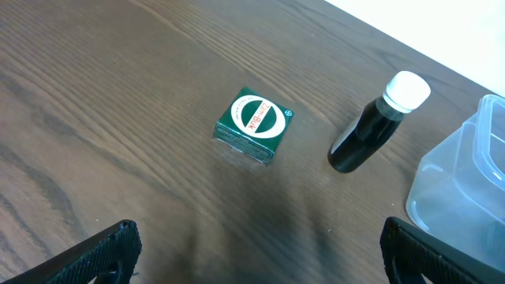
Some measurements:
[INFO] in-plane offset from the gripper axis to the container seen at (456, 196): Right by 17.4 cm / down by 6.5 cm.
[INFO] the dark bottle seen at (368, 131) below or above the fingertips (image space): Above.
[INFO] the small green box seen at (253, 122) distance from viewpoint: 25.1 cm.
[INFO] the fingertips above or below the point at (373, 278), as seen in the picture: Above.
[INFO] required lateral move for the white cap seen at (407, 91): Right.
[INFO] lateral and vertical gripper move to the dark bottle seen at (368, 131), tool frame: Right by 10.4 cm / down by 2.1 cm.
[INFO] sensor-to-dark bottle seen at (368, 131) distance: 23.3 cm.
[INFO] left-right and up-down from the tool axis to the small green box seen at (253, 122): Left by 0.1 cm / down by 2.1 cm.
